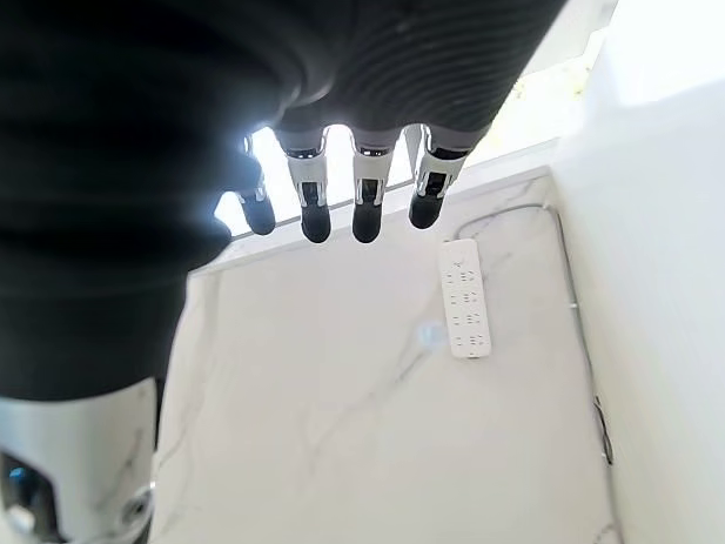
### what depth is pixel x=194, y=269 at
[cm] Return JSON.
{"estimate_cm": 6.2}

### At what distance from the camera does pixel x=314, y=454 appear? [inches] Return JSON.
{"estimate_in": 33.2}

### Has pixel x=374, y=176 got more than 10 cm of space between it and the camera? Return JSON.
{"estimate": true}

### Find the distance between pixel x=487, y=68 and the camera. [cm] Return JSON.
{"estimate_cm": 6.4}

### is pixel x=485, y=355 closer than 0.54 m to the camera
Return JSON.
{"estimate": false}

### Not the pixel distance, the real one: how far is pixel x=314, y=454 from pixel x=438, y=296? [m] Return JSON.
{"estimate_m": 0.467}

